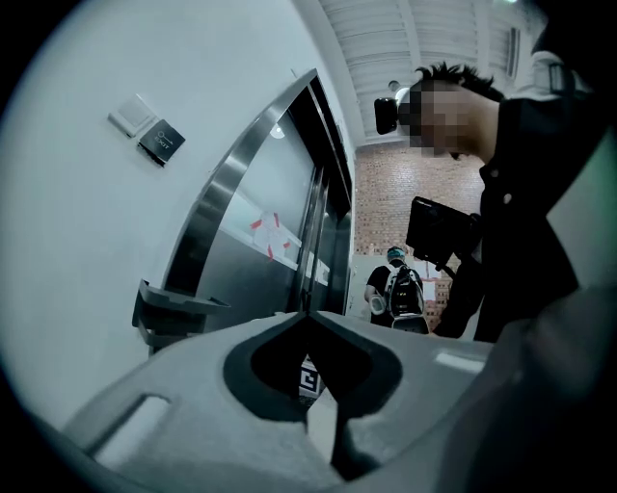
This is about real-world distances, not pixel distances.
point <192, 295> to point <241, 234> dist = 439 mm.
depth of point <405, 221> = 2598 mm.
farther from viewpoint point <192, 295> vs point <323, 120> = Point <323, 120>.
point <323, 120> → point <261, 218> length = 1230 mm.
